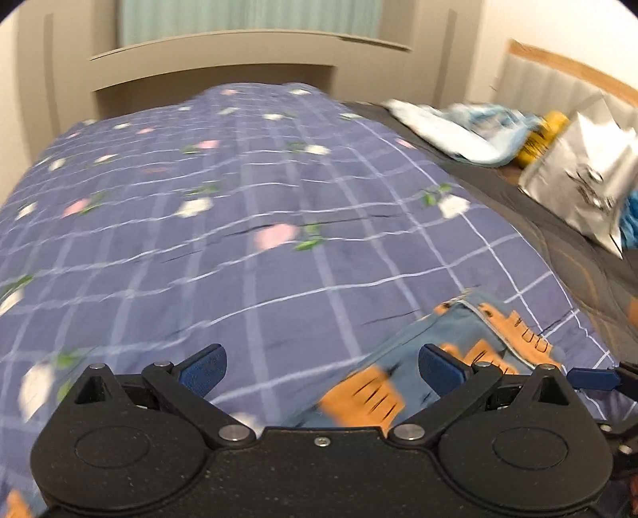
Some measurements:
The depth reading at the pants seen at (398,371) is 19.4 centimeters.
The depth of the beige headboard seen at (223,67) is 126.2 centimeters.
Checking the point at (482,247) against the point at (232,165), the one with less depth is the point at (482,247).
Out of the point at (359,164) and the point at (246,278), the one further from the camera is the point at (359,164).
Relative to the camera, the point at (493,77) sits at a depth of 139.5 centimeters.
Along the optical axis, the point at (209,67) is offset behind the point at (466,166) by 50.6 centimeters.
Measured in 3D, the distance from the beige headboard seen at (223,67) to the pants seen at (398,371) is 170.3 centimeters.
